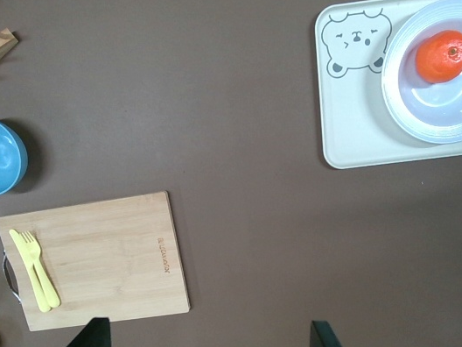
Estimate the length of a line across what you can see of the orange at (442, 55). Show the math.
Physical size: about 7.6 cm
Opposite edges: (426, 39), (460, 73)
Apparent size = sqrt((460 - 426)^2 + (73 - 39)^2) = 48 px
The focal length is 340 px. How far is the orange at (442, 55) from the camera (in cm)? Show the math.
Depth = focal length * physical size / apparent size = 340 * 7.6 / 48 = 53.8 cm
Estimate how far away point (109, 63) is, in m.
0.582
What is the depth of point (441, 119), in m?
0.585
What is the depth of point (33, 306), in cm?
66.6
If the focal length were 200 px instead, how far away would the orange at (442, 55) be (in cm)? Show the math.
Depth = focal length * physical size / apparent size = 200 * 7.6 / 48 = 31.7 cm
